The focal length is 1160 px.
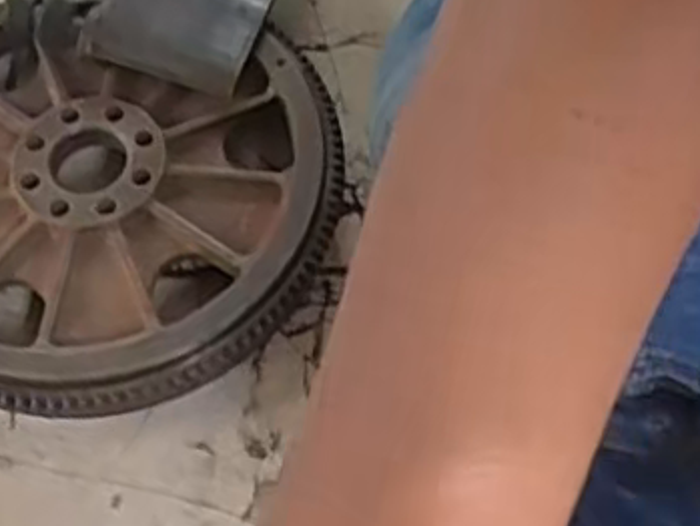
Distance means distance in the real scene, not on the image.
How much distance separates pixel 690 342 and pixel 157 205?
1.561 ft

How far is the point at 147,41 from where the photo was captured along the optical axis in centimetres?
74.7

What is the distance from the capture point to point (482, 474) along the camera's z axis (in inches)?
7.04

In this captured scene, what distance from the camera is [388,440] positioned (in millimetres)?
186

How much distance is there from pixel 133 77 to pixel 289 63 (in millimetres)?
103

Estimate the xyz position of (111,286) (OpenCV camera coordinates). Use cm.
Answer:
(-14.3, 1.4, 69.9)

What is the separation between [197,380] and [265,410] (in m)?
0.047

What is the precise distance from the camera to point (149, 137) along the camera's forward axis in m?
0.738

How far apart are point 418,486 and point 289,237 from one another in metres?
0.554

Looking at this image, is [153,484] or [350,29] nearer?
[153,484]

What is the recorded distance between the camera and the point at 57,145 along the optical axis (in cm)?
73.6

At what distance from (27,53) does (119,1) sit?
2.96 inches

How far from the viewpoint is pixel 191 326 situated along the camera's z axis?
681mm

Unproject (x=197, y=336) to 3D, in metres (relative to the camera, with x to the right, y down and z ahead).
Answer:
(-0.089, 0.043, 0.682)

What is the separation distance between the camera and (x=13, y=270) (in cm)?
71.9

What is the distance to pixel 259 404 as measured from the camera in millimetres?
710

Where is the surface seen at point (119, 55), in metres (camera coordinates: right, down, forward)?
(-0.151, -0.135, 0.752)

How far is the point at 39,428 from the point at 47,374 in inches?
1.97

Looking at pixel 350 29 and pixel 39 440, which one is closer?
pixel 39 440

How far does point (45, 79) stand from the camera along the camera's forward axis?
2.523ft
